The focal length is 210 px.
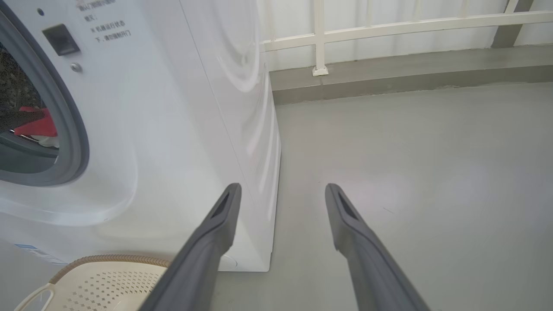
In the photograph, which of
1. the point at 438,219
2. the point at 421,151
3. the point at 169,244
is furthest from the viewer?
the point at 421,151

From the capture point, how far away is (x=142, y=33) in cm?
14.4

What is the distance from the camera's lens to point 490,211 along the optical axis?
456 mm

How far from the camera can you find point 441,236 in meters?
0.439

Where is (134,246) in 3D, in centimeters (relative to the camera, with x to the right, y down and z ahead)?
(-26.7, 17.2, 38.7)

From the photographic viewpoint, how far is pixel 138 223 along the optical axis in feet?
1.062

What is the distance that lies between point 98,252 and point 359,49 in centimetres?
125.3

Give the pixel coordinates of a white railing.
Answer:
[319,39]

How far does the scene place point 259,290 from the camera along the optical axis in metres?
0.428

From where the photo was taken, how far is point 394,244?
17.52 inches

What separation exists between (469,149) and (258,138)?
636 mm

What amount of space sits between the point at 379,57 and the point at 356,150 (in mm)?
662

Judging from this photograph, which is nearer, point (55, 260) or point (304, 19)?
point (55, 260)

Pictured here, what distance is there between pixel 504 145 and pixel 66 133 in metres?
0.978

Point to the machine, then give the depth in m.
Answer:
[173, 129], 0.199 m

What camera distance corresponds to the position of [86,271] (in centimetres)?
39.7

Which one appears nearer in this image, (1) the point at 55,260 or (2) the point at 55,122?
(2) the point at 55,122

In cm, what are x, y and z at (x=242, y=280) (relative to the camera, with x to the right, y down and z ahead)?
(-7.4, 27.2, 45.1)

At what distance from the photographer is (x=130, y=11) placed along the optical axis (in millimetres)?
136
